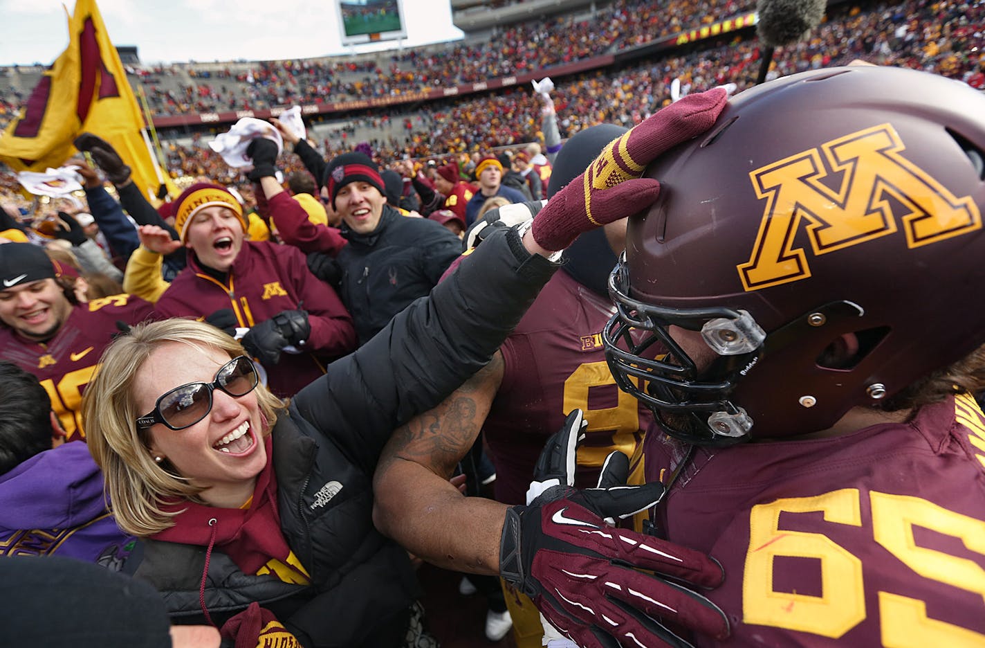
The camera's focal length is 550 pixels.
The distance between the lens and the black leather glove at x=277, y=336 is 1101 millimetres.
In camera coordinates, the black sunglasses has a depth of 666 millimetres.
Depth comparison of the point at x=70, y=498 and the maroon football glove at x=604, y=562: the farther is the point at x=70, y=498.
In camera coordinates, the point at x=755, y=362 has a depth of 494 millimetres.
Looking at the point at x=416, y=496 and the point at x=873, y=293, the camera sits closer to the point at x=873, y=293.
Going straight from the maroon football glove at x=604, y=562 to the black sunglasses at x=200, y=396 covers 500 millimetres.
